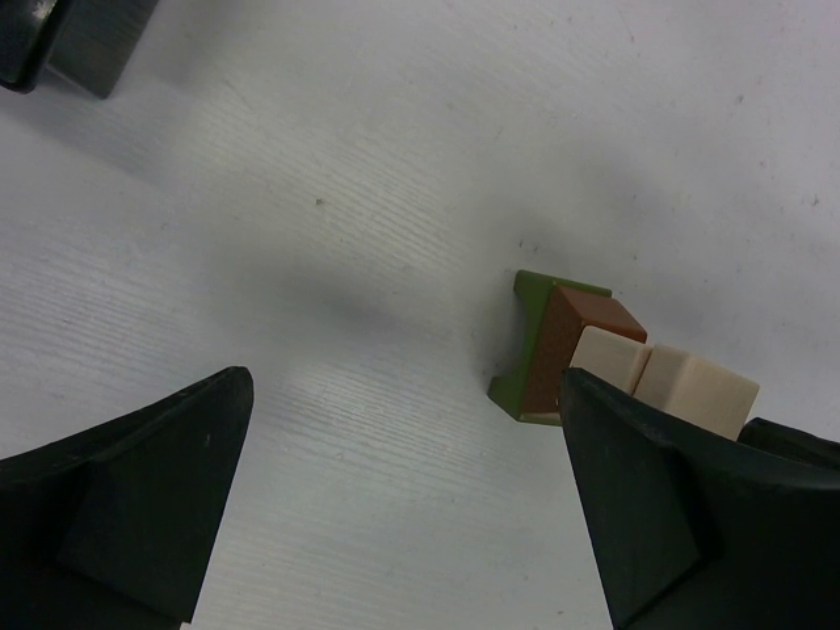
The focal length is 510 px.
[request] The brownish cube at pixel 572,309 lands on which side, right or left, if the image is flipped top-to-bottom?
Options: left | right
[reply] right
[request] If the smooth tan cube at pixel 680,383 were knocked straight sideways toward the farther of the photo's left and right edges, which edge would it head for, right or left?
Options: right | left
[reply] left
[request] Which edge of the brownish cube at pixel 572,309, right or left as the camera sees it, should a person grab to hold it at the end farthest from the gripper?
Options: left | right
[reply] right
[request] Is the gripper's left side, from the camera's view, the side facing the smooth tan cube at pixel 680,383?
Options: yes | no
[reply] no
